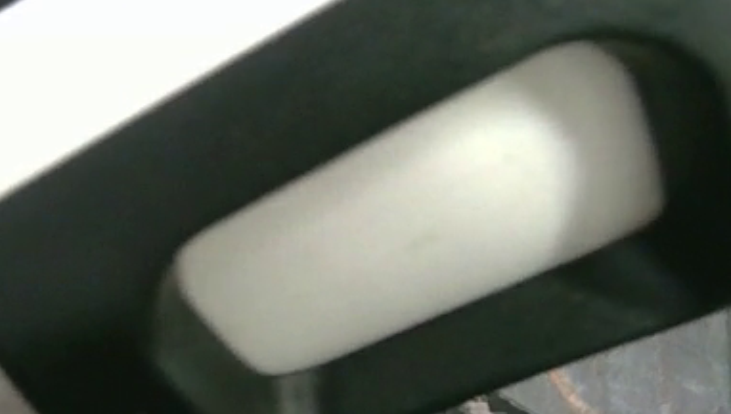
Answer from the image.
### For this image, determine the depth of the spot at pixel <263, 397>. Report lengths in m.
0.059

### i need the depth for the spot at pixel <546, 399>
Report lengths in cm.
32.8

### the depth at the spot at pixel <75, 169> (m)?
0.049

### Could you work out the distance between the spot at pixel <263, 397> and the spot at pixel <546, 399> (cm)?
28.7

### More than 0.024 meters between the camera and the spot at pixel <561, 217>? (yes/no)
yes

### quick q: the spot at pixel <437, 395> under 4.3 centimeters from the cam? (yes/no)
no

